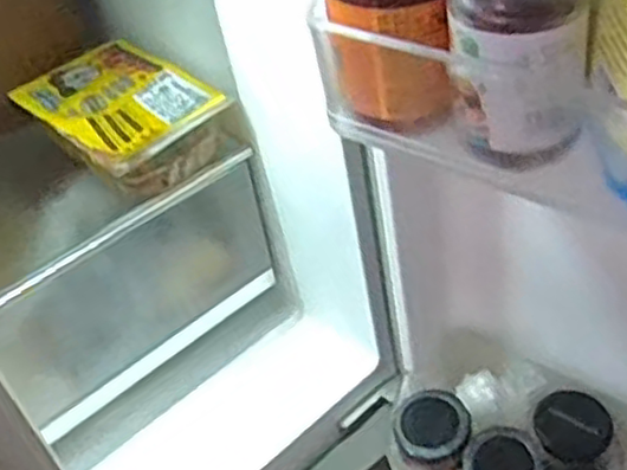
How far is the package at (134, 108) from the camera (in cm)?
71.1
